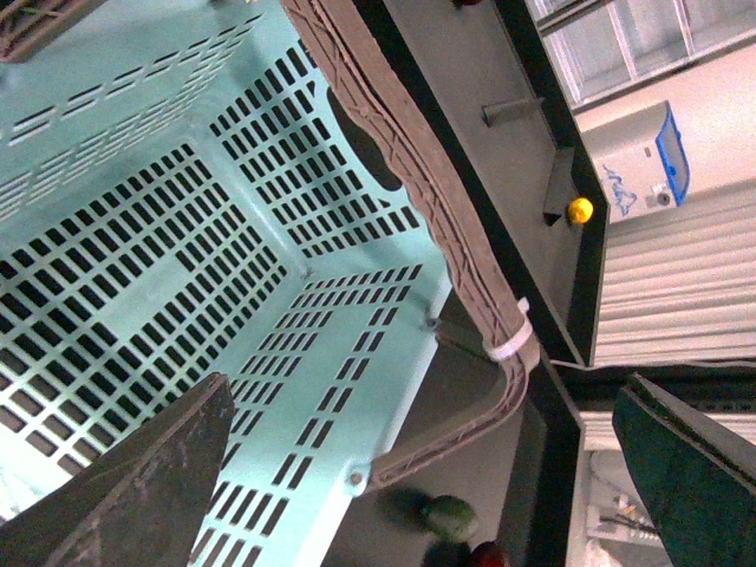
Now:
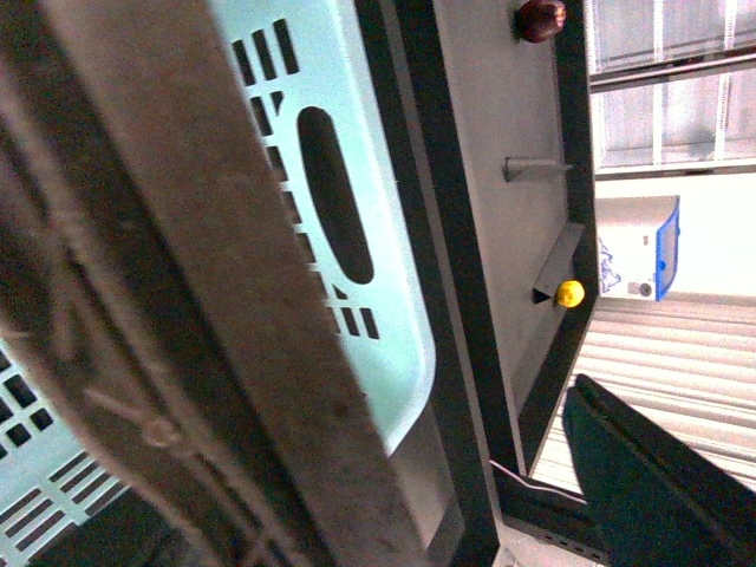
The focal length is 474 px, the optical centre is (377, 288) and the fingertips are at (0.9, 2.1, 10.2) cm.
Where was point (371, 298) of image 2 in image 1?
[405, 197]
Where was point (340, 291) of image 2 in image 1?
[384, 201]
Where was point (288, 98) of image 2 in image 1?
[318, 84]
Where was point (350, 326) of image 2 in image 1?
[397, 225]
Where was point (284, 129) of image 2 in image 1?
[320, 105]
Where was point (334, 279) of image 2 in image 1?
[378, 194]
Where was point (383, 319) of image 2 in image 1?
[416, 209]
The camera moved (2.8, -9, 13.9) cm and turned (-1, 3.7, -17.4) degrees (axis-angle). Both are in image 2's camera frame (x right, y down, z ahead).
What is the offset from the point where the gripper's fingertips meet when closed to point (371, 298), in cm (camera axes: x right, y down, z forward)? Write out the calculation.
In image 1: (405, 197)
Lens distortion: small
With the camera's turn undone = (405, 197) rotated by (1, -3.7, 17.4) degrees = (402, 197)
Parallax in y = 197 - 298 = -101 px
Pixels from centre = 197 - 288 = -91 px
Depth = (focal length · move down - pixels from centre · move ahead) / parallax = (474 · (-9) - (-91) · 13.9) / (-101) = (-4266 - (-1264.9)) / (-101) = -3001.1 / (-101) = 29.7 cm
Right of the camera = (x - centre x) · depth / focal length = (371 - 377) · 29.7 / 474 = -0.4 cm
Down from the camera = (y - centre y) · depth / focal length = (298 - 288) · 29.7 / 474 = 0.6 cm
Offset = (right, down, depth) - fingertips = (-0.4, 0.6, 29.7) - (0.9, 2.1, 10.2) = (-1.3, -1.5, 19.5) cm
If I closed now, would that point be between the fingertips? no
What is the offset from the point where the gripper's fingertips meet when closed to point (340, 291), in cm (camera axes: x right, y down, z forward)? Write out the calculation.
In image 1: (384, 201)
Lens distortion: small
With the camera's turn undone = (384, 201) rotated by (1, -3.7, 17.4) degrees = (381, 194)
Parallax in y = 194 - 291 = -97 px
Pixels from centre = 194 - 288 = -94 px
Depth = (focal length · move down - pixels from centre · move ahead) / parallax = (474 · (-9) - (-94) · 13.9) / (-97) = (-4266 - (-1306.6)) / (-97) = -2959.4 / (-97) = 30.5 cm
Right of the camera = (x - centre x) · depth / focal length = (340 - 377) · 30.5 / 474 = -2.4 cm
Down from the camera = (y - centre y) · depth / focal length = (291 - 288) · 30.5 / 474 = 0.2 cm
Offset = (right, down, depth) - fingertips = (-2.4, 0.2, 30.5) - (0.9, 2.1, 10.2) = (-3.3, -1.9, 20.3) cm
If I closed now, would that point be between the fingertips? no
